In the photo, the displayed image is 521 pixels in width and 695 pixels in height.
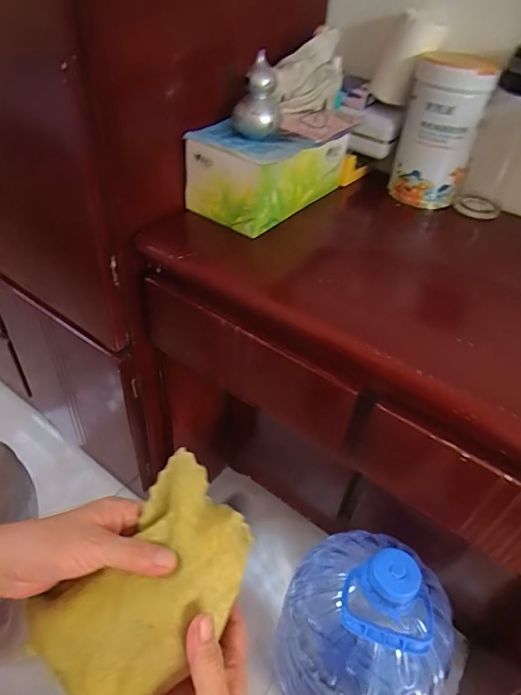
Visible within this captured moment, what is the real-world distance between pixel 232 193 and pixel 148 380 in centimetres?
35.8

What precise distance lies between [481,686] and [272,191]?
0.97 m

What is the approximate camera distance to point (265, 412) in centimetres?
98.0

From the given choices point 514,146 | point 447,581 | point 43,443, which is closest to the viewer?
point 514,146

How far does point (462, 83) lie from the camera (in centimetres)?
63.7

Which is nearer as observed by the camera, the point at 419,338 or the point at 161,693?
the point at 161,693

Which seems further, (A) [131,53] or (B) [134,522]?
(A) [131,53]

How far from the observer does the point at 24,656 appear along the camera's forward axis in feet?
2.91

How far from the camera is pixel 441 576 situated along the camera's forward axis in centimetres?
106.9

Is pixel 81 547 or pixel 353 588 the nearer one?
pixel 81 547

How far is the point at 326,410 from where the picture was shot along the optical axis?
1.00 m

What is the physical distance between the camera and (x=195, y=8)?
0.58 m

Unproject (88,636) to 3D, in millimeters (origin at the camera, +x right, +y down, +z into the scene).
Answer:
(-127, 214, 338)

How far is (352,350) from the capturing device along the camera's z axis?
1.526 feet

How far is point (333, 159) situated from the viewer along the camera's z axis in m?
0.71

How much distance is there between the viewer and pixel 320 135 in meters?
0.64

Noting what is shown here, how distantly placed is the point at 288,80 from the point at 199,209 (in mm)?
235

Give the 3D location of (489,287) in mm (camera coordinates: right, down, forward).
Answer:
(397, -104, 792)

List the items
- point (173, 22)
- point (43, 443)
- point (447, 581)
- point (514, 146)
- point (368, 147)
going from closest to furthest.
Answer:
point (173, 22) → point (514, 146) → point (368, 147) → point (447, 581) → point (43, 443)

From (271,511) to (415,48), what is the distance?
3.114 feet

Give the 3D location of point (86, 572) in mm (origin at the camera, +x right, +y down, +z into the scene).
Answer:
(-130, 169, 343)

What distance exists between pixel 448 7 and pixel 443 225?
305 mm

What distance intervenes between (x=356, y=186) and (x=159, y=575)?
2.279 ft
